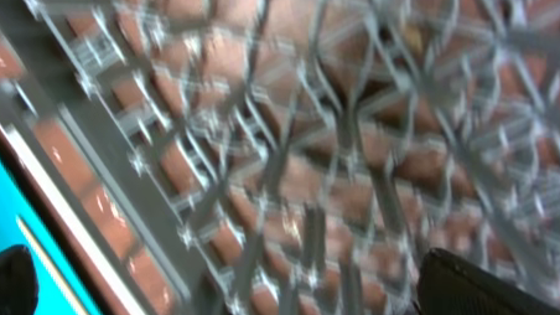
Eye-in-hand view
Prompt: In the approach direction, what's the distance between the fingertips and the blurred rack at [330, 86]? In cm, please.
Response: 18.3cm

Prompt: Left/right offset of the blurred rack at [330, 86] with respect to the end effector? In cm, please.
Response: Right: 6.8cm

